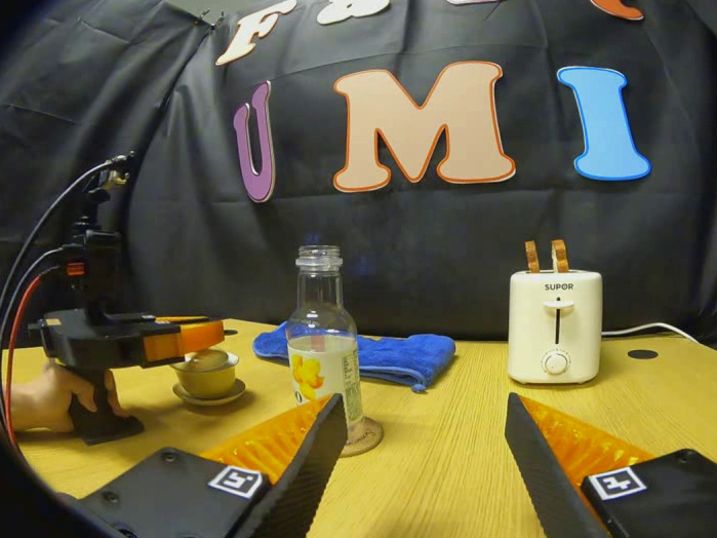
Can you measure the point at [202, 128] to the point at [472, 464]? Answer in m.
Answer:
1.240 m
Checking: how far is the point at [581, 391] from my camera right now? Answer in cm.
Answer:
33.4 cm
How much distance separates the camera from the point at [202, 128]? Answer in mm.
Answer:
975 mm
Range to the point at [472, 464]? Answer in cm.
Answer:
23.2 cm
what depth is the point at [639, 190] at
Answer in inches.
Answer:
17.9 in
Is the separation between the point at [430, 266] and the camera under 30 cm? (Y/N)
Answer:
N
